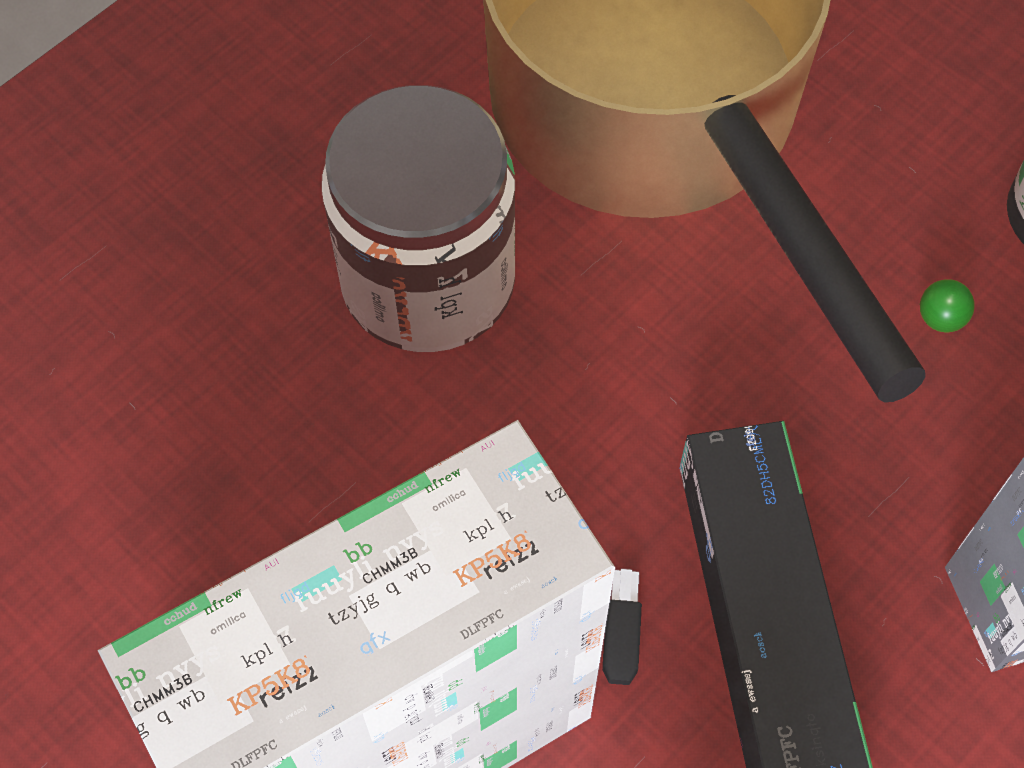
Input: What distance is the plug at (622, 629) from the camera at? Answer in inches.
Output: 28.8 in
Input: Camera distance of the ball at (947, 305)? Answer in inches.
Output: 31.0 in
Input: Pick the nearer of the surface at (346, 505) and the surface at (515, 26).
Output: The surface at (346, 505)
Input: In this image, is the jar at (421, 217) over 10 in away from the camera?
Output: Yes
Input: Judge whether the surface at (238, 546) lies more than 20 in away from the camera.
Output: Yes
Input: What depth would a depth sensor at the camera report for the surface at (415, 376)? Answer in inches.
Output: 31.5 in
